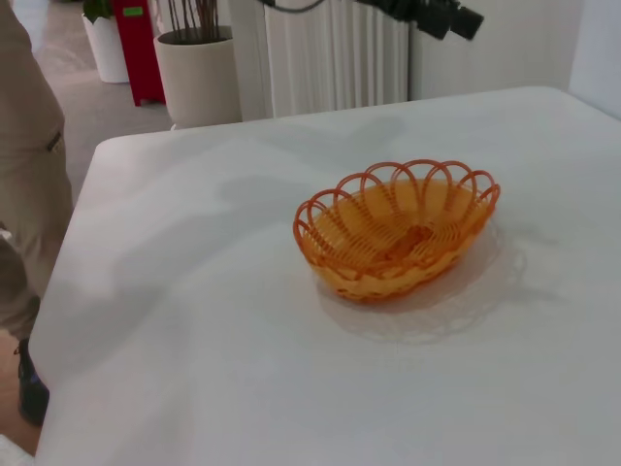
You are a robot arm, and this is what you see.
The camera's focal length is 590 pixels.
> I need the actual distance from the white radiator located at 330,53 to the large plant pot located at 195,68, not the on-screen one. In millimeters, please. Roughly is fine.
550 mm
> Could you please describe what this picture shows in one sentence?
An orange woven basket with a looped rim sits on a white table, with a person's leg at the left and plant pots in the background.
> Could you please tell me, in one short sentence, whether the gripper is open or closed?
I can't tell from this photo whether the gripper is open or closed.
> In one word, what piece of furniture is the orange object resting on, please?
Table
